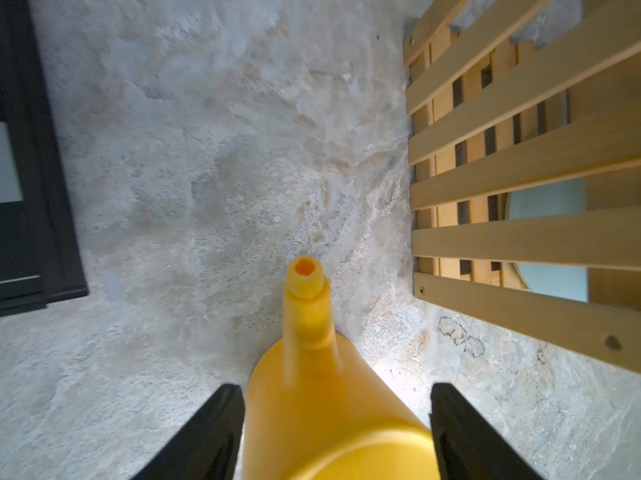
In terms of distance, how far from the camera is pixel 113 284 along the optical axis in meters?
0.183

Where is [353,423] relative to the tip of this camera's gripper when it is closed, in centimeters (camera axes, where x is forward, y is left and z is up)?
(0.7, -0.7, -1.4)

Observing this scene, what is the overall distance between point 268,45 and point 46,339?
0.234 metres

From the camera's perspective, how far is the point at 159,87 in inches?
7.42

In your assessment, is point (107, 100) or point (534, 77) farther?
point (107, 100)

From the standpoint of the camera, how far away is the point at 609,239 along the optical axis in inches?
3.77

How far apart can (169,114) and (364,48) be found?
157 mm

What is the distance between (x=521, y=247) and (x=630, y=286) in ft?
0.135

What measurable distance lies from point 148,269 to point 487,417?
32.0 cm

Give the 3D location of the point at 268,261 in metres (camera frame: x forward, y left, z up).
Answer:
(0.204, 0.038, -0.015)

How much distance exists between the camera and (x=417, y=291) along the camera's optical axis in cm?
22.3

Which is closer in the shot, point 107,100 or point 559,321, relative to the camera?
point 559,321

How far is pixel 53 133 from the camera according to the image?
17.3cm

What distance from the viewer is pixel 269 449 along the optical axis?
0.108m

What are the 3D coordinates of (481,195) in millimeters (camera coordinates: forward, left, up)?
(157, -97, 25)

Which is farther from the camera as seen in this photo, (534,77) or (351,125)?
(351,125)

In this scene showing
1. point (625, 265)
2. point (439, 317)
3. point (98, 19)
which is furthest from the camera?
point (439, 317)

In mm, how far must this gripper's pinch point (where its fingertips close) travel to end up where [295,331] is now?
33

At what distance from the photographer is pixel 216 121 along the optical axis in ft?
0.645

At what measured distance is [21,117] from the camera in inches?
5.87

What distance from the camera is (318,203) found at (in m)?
0.213

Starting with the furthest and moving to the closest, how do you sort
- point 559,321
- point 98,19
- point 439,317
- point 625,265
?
point 439,317
point 98,19
point 559,321
point 625,265

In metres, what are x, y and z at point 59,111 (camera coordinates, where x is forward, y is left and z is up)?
(0.176, 0.160, 0.074)

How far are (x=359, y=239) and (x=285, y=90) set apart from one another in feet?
0.398

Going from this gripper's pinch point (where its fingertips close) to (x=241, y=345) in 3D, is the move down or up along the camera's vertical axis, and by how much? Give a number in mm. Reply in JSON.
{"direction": "down", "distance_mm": 20}

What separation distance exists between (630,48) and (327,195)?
0.165m

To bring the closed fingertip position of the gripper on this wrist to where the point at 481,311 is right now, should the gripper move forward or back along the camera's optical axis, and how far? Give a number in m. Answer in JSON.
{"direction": "forward", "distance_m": 0.064}
